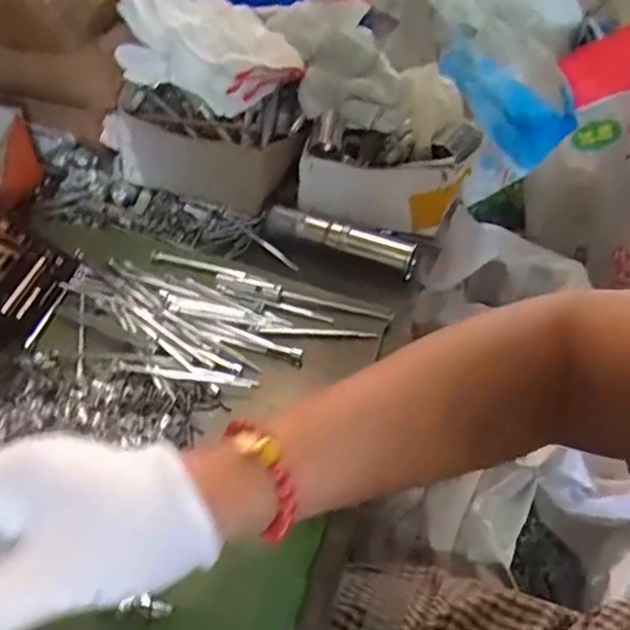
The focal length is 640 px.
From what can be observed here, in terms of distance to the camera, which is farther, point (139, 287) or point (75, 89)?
point (75, 89)

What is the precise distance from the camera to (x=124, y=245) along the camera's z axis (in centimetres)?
49.9

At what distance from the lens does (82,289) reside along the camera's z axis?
0.460m

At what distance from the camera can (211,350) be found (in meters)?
0.426

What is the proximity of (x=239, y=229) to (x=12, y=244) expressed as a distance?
0.169 m

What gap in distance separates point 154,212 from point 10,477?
1.051 ft

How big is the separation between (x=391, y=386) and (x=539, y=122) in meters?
0.651

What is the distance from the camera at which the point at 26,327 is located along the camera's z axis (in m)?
0.431

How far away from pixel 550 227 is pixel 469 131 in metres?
0.617

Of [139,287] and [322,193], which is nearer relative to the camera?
[139,287]

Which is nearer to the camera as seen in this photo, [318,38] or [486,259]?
[318,38]

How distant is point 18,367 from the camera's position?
0.408 m

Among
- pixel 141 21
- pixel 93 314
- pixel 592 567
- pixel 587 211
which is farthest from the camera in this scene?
pixel 587 211

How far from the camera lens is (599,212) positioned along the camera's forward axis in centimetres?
105.0

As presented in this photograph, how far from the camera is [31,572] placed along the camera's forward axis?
22.7 cm

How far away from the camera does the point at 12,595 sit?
0.724 feet

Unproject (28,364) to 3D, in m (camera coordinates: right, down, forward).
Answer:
(-0.186, 0.032, 0.414)

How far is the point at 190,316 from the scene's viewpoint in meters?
0.443

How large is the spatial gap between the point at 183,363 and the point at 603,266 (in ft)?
2.924

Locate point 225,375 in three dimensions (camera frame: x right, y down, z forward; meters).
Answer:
(-0.059, 0.040, 0.415)

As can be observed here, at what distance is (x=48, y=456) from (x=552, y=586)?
2.619 ft

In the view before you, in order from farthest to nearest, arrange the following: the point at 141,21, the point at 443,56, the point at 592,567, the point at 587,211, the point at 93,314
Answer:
the point at 587,211 → the point at 443,56 → the point at 592,567 → the point at 141,21 → the point at 93,314

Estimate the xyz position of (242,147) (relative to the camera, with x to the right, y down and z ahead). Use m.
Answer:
(-0.056, -0.130, 0.493)
